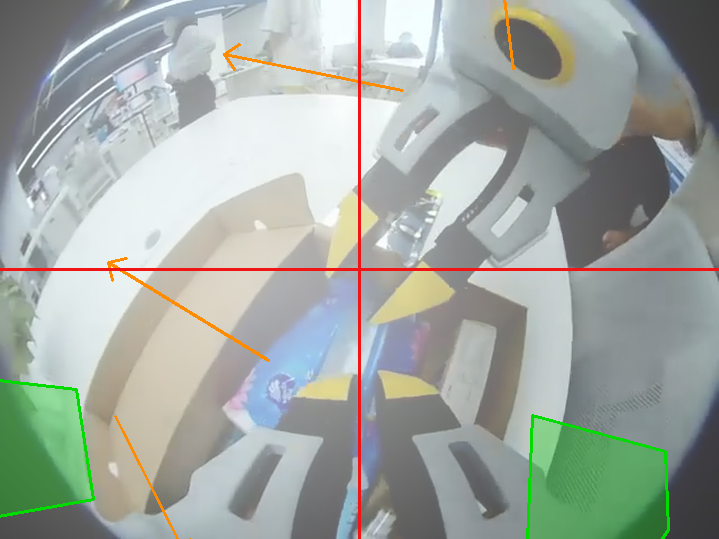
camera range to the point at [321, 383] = 4 in
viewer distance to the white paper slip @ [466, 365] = 5 in
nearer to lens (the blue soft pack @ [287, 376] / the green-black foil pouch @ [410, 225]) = The blue soft pack
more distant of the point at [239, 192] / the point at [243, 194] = The point at [239, 192]
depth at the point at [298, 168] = 14 in
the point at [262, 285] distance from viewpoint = 5 in
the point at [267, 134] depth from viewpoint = 18 in
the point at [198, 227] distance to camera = 8 in
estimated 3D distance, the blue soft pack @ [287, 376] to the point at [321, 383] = 1 in
